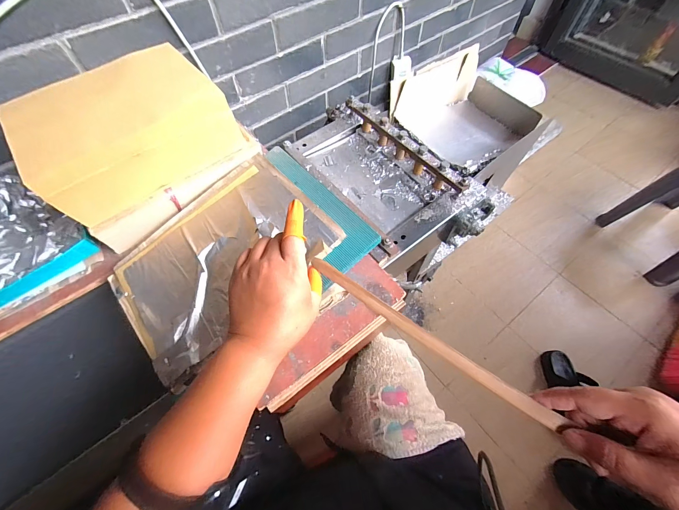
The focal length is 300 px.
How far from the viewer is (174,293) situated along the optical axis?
385mm

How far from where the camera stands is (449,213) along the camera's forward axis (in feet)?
1.612

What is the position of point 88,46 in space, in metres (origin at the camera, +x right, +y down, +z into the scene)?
(-0.386, -0.320, 0.457)

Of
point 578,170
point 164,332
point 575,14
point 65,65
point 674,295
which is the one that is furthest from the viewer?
point 575,14

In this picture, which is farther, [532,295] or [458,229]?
[532,295]

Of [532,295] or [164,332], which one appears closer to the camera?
[164,332]

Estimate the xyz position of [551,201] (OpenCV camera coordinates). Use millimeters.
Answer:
(920, -231, 1287)

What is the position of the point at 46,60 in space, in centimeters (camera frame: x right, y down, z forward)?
(-42.7, -28.3, 43.2)

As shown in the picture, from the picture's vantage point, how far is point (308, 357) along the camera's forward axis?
374 mm

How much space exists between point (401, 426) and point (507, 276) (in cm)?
89.6

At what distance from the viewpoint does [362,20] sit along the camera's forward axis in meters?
0.730

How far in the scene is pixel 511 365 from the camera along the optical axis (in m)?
0.961

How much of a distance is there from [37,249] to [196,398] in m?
0.392

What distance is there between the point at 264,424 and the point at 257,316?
1.025ft

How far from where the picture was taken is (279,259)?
27.8 cm

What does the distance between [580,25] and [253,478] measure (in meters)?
2.556

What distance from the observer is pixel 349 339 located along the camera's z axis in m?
0.383

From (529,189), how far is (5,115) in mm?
1569

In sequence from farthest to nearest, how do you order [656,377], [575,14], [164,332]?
[575,14] > [656,377] > [164,332]

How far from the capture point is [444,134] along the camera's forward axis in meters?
0.665

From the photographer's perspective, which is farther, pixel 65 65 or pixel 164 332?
pixel 65 65

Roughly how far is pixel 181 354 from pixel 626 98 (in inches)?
92.43

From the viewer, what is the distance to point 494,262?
3.755 feet
